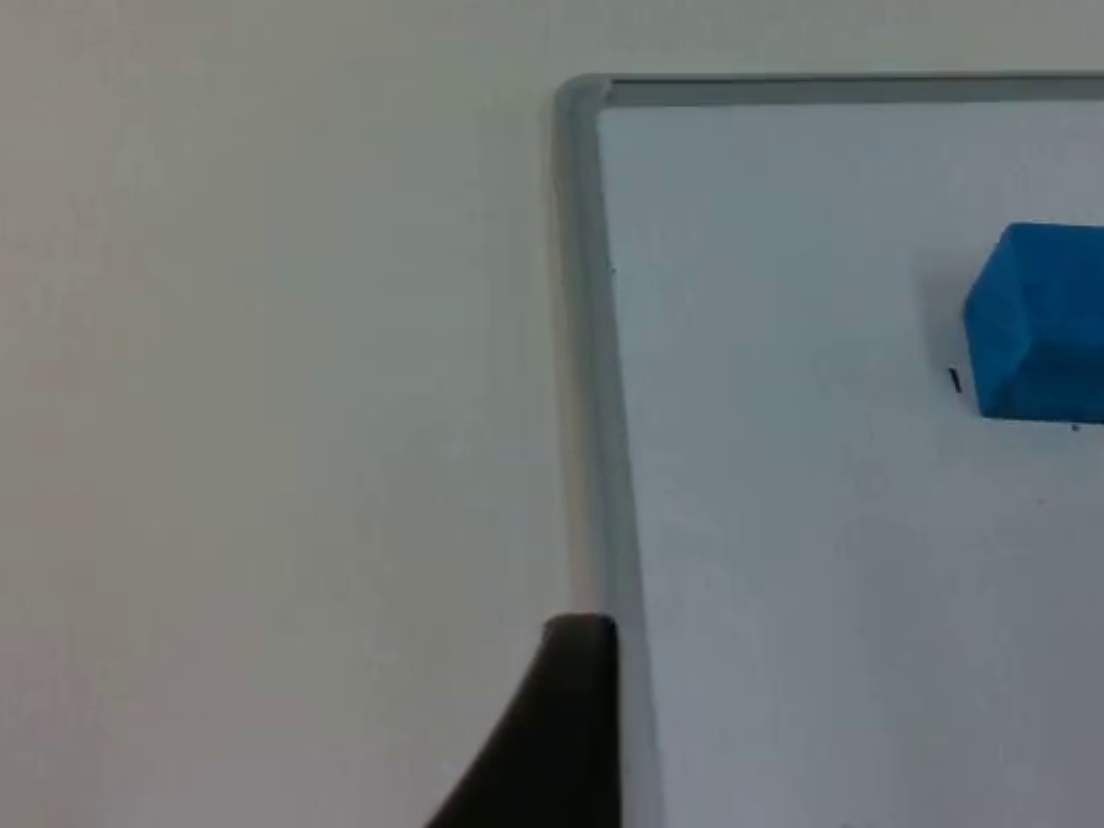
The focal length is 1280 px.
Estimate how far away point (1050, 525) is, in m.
0.434
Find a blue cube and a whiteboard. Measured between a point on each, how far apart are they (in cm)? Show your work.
Blue cube: pixel (1069, 310), depth ≈ 41.8 cm
Whiteboard: pixel (902, 609), depth ≈ 41.2 cm
Difference across the image ≈ 11.1 cm
Depth difference = 41.8 − 41.2 = 0.6 cm
Straight-line distance = √(difference across the image² + depth difference²) = √(11.1² + 0.6²) = 11.1 cm
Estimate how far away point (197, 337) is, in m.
0.440
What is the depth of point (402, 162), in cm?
49.3
